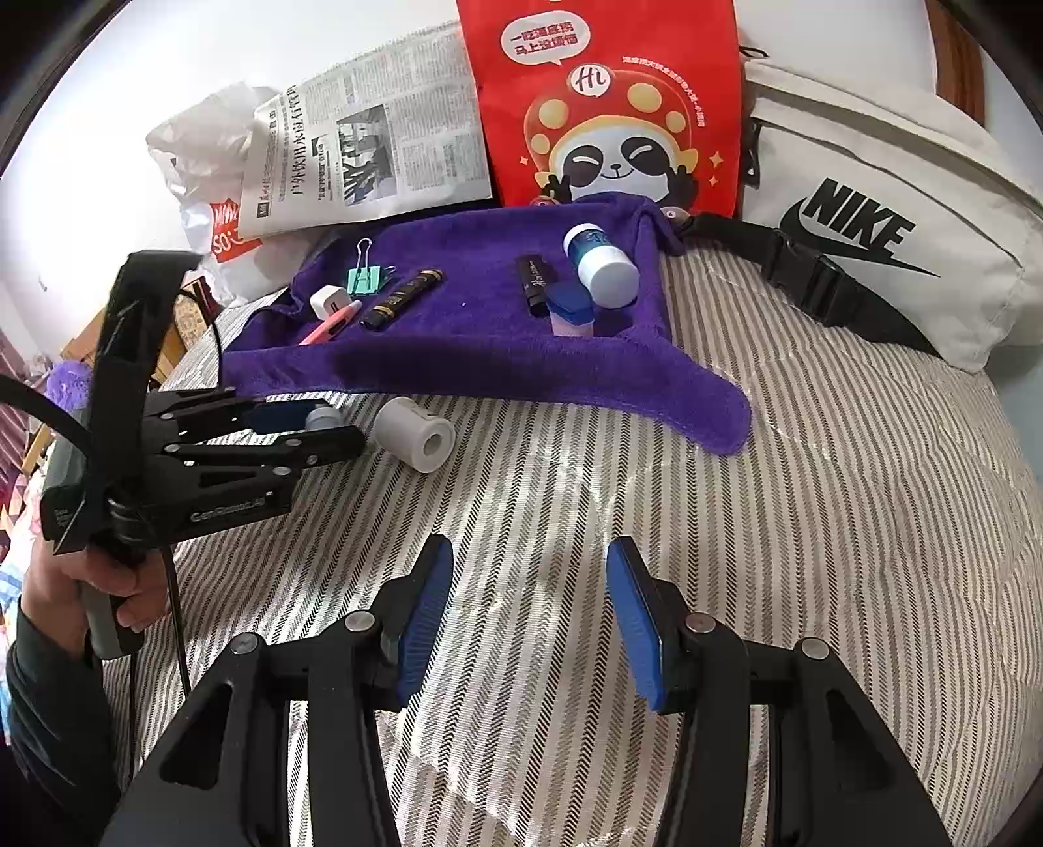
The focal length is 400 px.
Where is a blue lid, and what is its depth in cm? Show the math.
Pixel: (570, 301)
Opposite edges: (548, 307), (592, 299)
Span in pixels = √((592 − 548)² + (307 − 299)²) = 45 px
True span ≈ 2.4 cm
Distance = focal length × true span ÷ span in pixels = 400 × 2.4 ÷ 45 = 21.3 cm
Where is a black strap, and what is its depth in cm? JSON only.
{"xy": [816, 283], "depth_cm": 21.2}
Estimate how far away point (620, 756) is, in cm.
10.3
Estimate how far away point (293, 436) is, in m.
0.169
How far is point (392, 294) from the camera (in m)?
0.292
